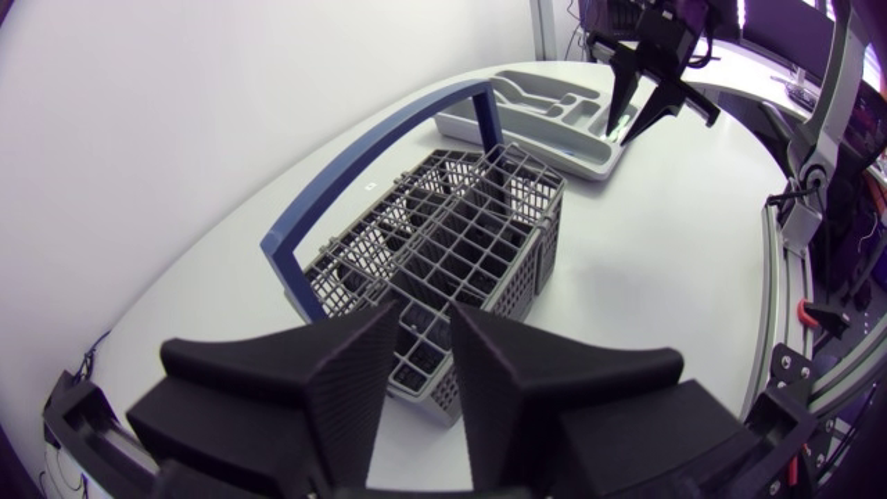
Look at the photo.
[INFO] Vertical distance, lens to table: 29.0 cm
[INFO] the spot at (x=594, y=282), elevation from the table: 0.0 cm
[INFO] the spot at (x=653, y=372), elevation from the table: 24.1 cm
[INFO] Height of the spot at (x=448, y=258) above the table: 12.0 cm
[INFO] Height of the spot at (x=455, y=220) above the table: 12.1 cm
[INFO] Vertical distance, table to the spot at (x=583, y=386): 24.4 cm
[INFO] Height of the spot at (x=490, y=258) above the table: 12.2 cm
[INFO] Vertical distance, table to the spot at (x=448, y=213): 12.5 cm
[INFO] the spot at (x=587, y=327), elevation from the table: 0.0 cm
